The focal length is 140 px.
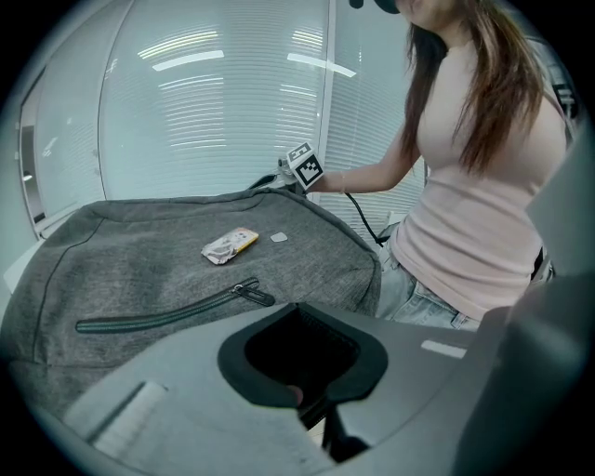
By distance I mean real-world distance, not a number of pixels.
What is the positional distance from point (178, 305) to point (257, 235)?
118mm

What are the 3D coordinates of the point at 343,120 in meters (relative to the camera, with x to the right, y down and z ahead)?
(0.208, -0.521, 0.510)

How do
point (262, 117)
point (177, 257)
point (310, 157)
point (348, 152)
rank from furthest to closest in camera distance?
1. point (348, 152)
2. point (262, 117)
3. point (310, 157)
4. point (177, 257)

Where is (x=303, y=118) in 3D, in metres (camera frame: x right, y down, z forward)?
(0.026, -0.487, 0.482)

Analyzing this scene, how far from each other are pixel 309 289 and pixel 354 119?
29.67 inches

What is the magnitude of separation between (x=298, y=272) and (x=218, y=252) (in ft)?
0.305

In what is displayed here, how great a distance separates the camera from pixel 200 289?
106 millimetres

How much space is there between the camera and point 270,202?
0.889 feet

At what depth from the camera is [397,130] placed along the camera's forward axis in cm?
57.1

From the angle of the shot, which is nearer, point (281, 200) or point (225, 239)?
point (225, 239)

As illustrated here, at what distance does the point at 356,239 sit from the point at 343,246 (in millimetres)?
22

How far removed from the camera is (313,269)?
5.64 inches

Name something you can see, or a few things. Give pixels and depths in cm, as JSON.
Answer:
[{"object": "orange-and-white wrapper", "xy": [229, 244], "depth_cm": 15.8}]

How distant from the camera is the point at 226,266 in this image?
0.445 ft

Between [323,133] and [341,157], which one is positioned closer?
[323,133]

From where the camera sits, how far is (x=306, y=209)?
24.4cm

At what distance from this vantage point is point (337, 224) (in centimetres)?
20.4

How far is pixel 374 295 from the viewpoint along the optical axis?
0.391 feet
